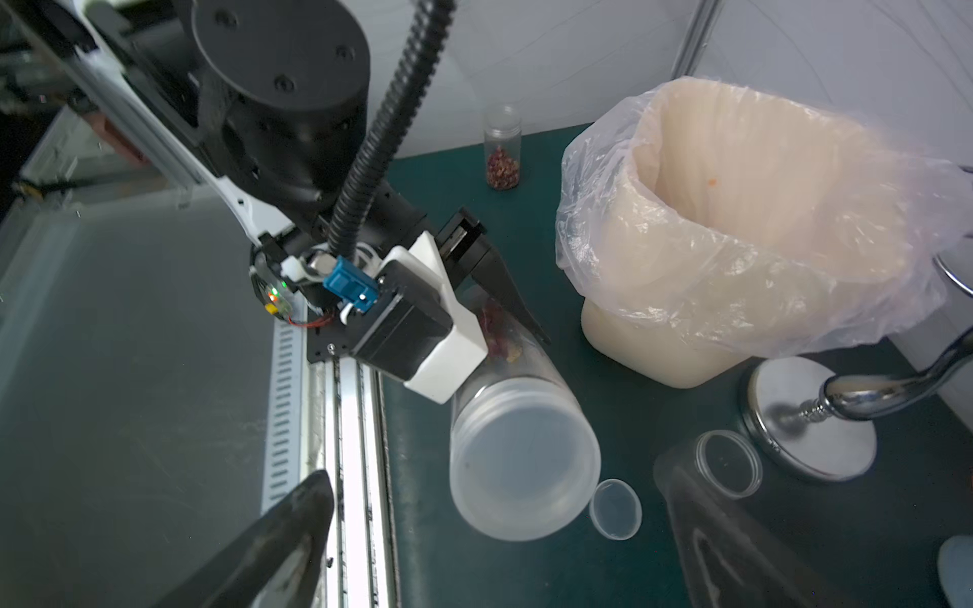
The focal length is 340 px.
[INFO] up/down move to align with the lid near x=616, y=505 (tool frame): 28.6 cm down.
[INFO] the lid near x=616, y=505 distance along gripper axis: 18.8 cm.
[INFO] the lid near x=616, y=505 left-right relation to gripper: Right.
